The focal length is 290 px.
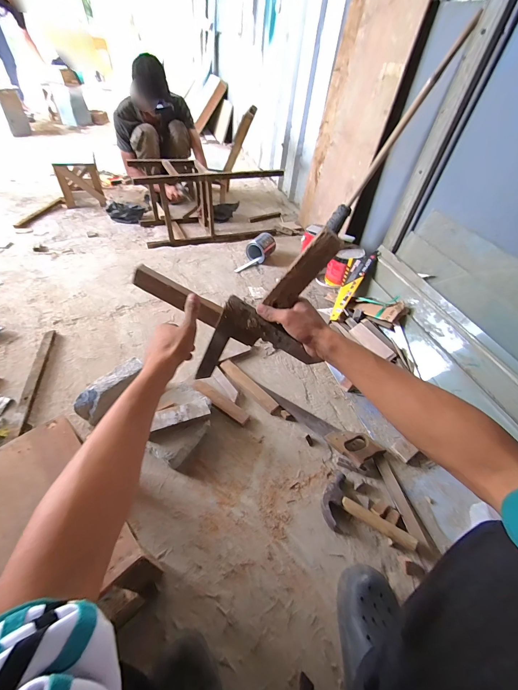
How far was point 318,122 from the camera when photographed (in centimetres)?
174.2

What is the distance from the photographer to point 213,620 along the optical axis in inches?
21.47

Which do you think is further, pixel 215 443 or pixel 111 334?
pixel 111 334

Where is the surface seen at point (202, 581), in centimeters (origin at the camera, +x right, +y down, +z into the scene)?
(-11.5, 48.6, 58.6)

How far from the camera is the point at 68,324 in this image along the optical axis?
1.060 m

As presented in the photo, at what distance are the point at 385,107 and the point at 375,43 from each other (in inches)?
9.64

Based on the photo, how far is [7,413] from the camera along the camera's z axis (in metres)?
0.795

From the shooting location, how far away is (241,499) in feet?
2.290

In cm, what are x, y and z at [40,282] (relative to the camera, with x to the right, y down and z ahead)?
(-93.4, -26.9, 123.0)

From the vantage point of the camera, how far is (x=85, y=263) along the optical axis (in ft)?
4.457

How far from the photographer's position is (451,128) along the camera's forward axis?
90.0cm

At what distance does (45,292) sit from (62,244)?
491mm

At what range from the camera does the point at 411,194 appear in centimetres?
109.1

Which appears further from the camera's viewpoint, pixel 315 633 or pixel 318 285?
pixel 318 285

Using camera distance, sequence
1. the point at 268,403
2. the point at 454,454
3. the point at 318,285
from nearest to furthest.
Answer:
the point at 454,454, the point at 268,403, the point at 318,285

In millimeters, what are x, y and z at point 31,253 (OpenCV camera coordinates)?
(-1115, -447, 1408)

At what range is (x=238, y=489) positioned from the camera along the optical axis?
716mm

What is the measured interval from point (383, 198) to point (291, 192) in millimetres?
1072

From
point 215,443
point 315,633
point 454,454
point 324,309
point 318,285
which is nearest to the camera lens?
point 454,454

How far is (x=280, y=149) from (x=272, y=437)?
7.261 feet

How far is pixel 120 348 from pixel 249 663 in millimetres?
879

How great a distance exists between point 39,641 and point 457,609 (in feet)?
1.237

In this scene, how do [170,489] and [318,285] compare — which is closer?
[170,489]
